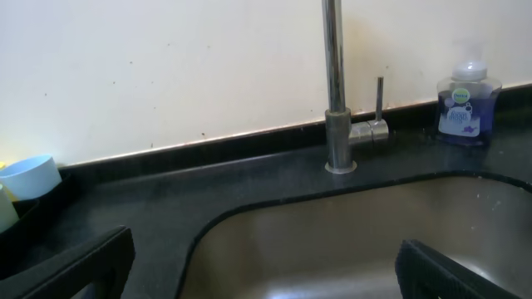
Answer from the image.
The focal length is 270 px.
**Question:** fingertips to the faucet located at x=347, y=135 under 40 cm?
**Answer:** yes

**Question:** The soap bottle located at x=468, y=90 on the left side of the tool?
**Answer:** no

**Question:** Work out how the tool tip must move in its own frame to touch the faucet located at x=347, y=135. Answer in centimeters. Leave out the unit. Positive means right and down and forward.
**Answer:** (11, 9, 28)

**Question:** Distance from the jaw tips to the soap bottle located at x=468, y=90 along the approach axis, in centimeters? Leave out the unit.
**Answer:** 32

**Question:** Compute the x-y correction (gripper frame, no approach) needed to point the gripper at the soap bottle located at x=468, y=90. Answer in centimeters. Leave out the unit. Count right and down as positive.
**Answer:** (29, 3)

